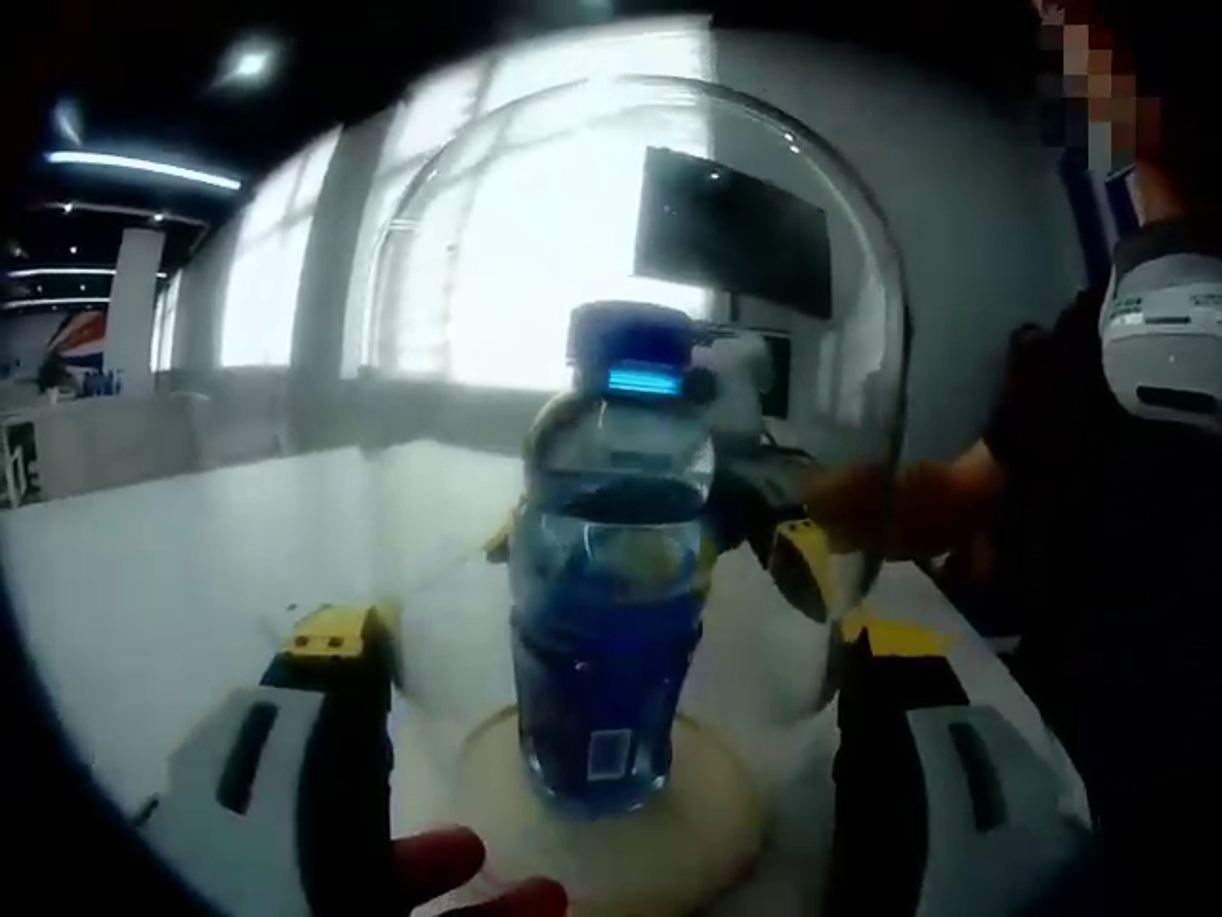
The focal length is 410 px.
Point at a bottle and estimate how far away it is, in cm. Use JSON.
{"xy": [608, 577], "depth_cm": 10.1}
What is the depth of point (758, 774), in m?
0.167
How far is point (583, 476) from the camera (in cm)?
10.3
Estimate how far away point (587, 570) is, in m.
0.101
